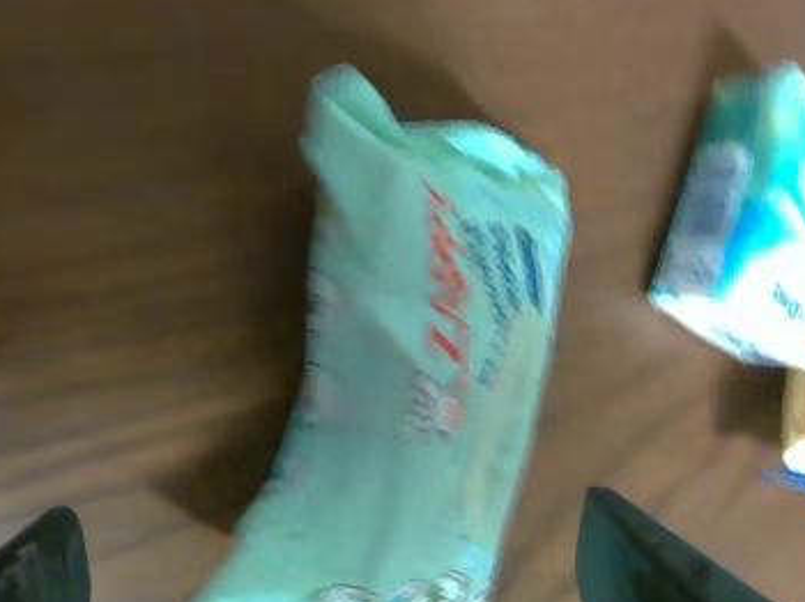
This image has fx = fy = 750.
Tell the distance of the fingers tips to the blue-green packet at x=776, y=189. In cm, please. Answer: 17.9 centimetres
